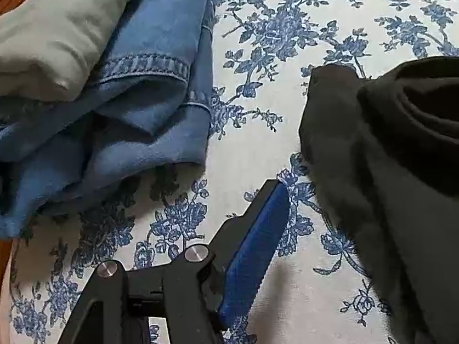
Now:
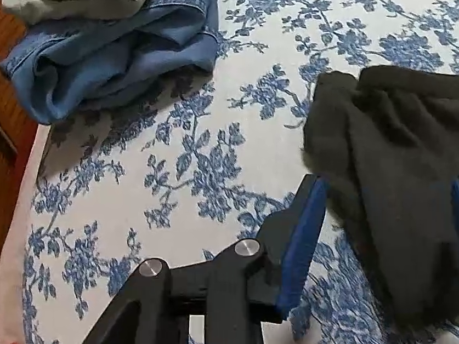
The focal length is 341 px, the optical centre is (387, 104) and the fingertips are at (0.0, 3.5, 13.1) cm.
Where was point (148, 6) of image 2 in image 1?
[98, 81]
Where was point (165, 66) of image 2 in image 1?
[132, 167]
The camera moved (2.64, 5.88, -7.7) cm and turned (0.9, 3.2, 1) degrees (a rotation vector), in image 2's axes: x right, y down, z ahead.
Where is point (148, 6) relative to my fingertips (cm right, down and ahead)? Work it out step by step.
Same point in image 1: (98, 81)
Lens distortion: too large to triangulate
Estimated depth ≈ 17.9 cm
Right of the camera ≈ -15.9 cm
Down from the camera ≈ -6.5 cm
From the fingertips = (right, down, depth) - fingertips = (-15.9, -6.5, 17.9) - (0.0, 3.5, 13.1) = (-15.9, -10.0, 4.8) cm
If I closed now, would that point be between the fingertips? no
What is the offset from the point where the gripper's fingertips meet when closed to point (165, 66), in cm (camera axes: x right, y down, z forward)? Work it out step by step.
Same point in image 1: (132, 167)
Lens distortion: too large to triangulate
Estimated depth ≈ 19.3 cm
Right of the camera ≈ -14.9 cm
Down from the camera ≈ -2.6 cm
From the fingertips = (right, down, depth) - fingertips = (-14.9, -2.6, 19.3) - (0.0, 3.5, 13.1) = (-14.9, -6.1, 6.2) cm
If I closed now, would that point be between the fingertips? no
